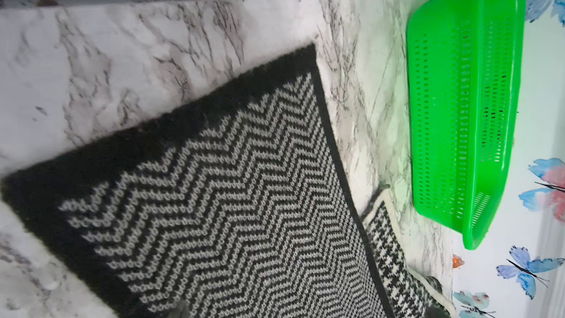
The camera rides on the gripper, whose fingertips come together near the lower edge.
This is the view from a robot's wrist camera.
(1) What's the along-axis gap between the gripper tips and the basket at pixel [466, 29], in centimetres?
Solution: 25.4 centimeters
(2) In the wrist view, how should the gripper be shifted to sit in line with the basket at pixel [466, 29], in centimetres?
Solution: 18.8 centimeters to the right, 10.6 centimeters up
